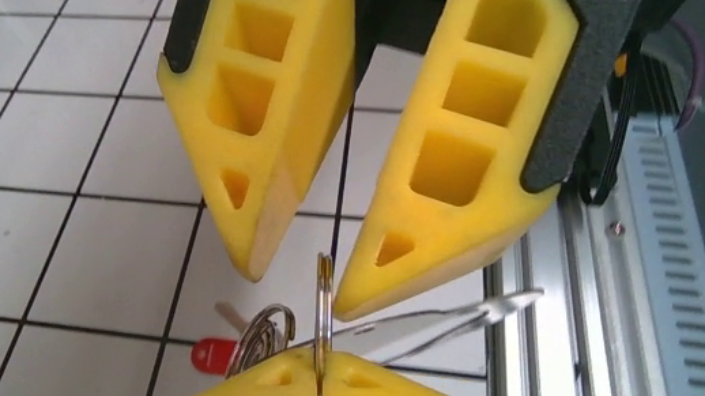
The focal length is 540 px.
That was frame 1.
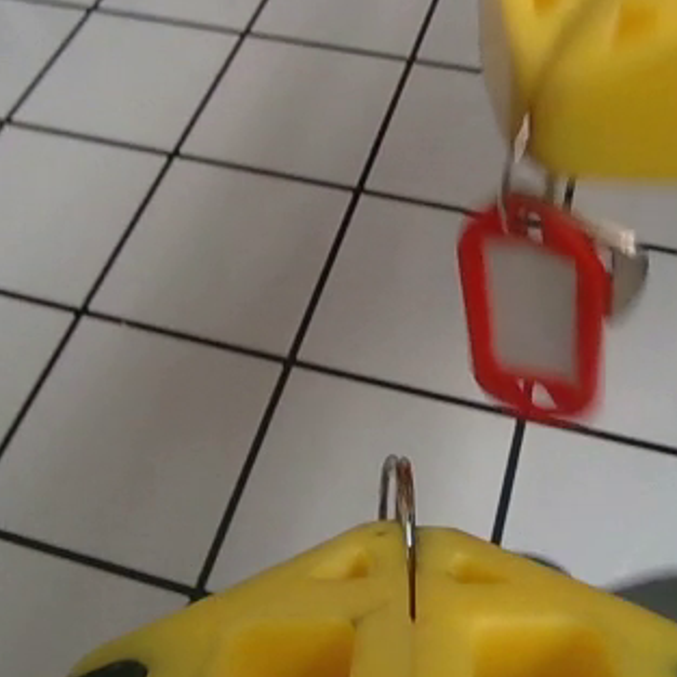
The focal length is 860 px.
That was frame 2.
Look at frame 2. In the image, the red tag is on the right.
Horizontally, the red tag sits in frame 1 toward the left.
